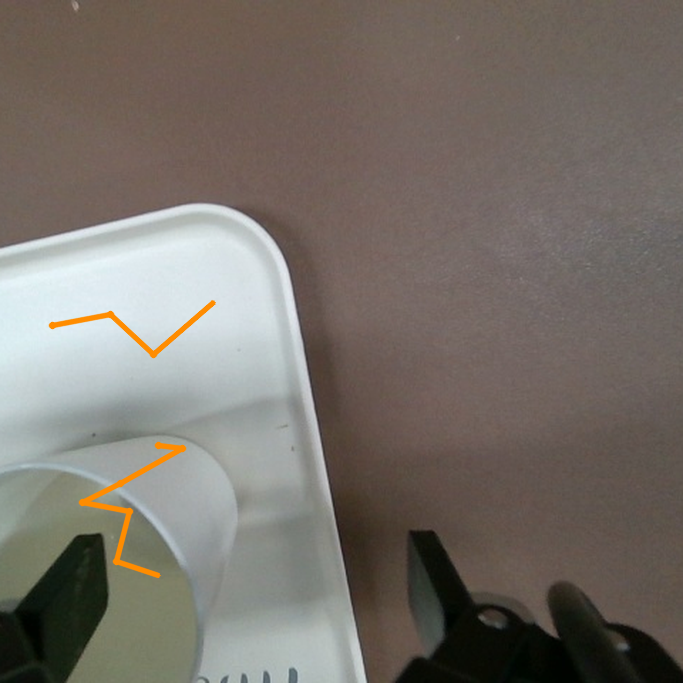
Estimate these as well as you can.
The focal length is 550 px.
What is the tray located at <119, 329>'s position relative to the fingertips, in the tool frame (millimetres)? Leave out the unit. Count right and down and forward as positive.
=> (-55, -59, 54)
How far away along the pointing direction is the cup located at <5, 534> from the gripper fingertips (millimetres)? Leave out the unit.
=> 5
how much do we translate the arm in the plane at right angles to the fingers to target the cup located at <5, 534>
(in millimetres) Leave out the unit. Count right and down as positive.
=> (-78, -1)
